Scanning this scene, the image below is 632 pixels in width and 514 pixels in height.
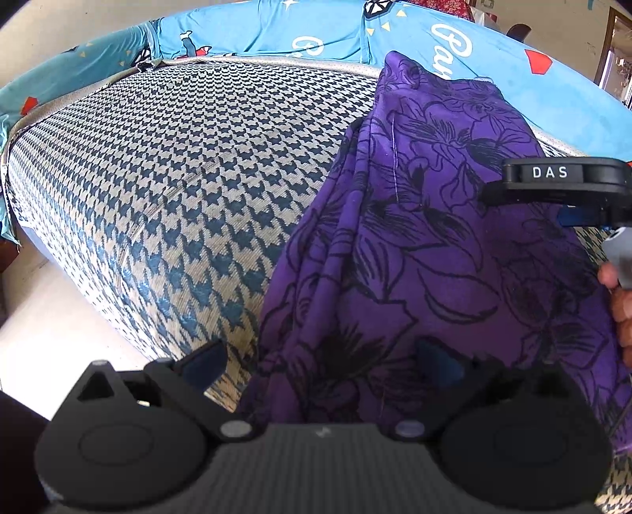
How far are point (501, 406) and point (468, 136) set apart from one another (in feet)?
0.869

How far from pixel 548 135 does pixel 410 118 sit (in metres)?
0.356

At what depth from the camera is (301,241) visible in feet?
0.552

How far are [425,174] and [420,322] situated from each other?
13.5 centimetres

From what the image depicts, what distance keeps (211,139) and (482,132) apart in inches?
11.18

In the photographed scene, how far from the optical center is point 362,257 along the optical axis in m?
0.158

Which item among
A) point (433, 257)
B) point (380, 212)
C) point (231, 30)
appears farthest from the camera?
point (231, 30)

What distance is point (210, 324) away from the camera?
0.527ft

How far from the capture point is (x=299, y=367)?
0.122 m

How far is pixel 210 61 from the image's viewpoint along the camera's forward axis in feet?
1.779

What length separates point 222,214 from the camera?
0.194m

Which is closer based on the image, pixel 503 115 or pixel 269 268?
pixel 269 268

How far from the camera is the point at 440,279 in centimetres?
15.4

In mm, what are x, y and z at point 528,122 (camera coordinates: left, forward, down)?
(-377, 387, -275)

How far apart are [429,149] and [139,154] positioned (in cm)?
29.9

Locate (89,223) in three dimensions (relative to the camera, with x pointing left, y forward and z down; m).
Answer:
(0.216, 0.206, -0.046)

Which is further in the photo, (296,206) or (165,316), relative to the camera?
(296,206)

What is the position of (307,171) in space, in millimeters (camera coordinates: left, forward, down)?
(12, 238, -85)

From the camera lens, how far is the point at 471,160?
0.228 meters

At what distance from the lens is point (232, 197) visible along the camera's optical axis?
0.677 feet

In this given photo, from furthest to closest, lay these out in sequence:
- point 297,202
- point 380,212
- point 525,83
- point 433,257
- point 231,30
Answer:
point 231,30 → point 525,83 → point 297,202 → point 380,212 → point 433,257

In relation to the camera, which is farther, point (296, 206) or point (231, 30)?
point (231, 30)

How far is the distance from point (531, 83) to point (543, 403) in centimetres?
58.1
